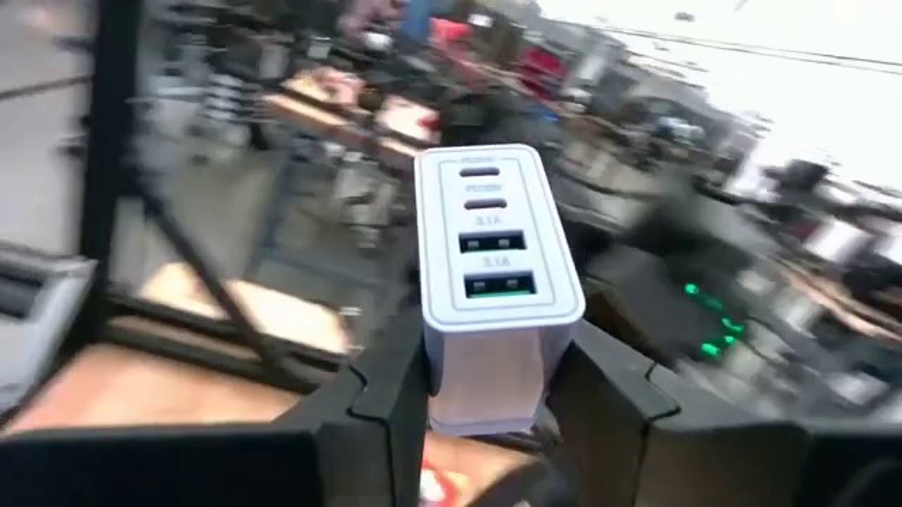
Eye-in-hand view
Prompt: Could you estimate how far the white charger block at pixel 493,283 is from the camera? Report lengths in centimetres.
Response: around 8 cm

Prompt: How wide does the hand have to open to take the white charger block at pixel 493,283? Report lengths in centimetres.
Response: around 3 cm

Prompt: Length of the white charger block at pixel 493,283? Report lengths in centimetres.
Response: around 7 cm

